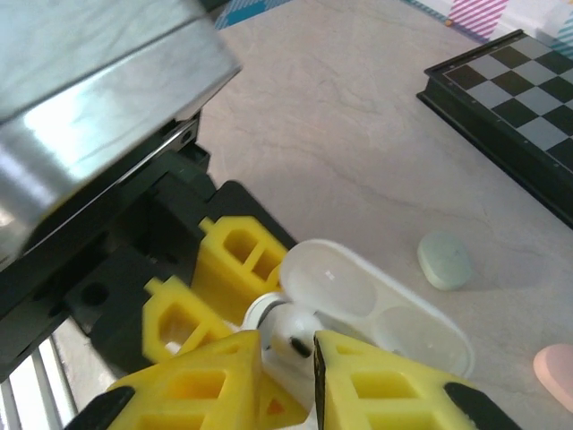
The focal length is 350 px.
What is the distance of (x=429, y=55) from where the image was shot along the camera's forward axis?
0.553 meters

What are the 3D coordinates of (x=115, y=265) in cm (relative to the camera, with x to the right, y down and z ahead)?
(-4.3, 1.3, 9.1)

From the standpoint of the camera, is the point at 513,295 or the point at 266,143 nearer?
the point at 513,295

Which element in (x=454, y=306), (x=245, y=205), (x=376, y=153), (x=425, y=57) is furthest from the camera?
(x=425, y=57)

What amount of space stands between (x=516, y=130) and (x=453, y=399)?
1.449 feet

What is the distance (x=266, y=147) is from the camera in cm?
46.1

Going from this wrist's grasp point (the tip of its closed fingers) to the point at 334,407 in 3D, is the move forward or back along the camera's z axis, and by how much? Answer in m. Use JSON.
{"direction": "back", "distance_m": 0.033}

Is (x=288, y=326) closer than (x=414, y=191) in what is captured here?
Yes

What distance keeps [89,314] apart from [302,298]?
56mm

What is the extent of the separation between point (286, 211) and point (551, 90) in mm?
367

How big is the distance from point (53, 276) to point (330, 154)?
394mm

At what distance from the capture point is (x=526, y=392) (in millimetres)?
298

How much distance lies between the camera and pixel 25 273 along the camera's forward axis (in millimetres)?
82

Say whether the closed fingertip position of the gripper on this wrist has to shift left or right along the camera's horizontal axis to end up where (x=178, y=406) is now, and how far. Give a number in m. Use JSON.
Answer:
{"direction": "left", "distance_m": 0.019}

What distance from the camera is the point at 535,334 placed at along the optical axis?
32.3 cm

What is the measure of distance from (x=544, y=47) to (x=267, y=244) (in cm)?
57.4

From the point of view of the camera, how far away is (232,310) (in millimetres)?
125

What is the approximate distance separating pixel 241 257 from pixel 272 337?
0.094 ft

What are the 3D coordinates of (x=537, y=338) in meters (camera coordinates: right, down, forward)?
(0.236, 0.112, 0.322)

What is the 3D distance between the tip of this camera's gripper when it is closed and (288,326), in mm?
8

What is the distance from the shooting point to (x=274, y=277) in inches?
4.48

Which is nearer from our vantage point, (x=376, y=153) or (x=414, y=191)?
(x=414, y=191)

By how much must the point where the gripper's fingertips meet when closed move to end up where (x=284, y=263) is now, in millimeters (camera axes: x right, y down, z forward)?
(-1, -21, 11)

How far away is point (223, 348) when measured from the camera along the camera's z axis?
79 mm

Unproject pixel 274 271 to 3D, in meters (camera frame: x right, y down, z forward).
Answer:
(-0.003, 0.018, 0.115)

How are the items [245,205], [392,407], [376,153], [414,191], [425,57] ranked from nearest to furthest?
[392,407], [245,205], [414,191], [376,153], [425,57]

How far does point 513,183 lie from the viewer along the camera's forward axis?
414 millimetres
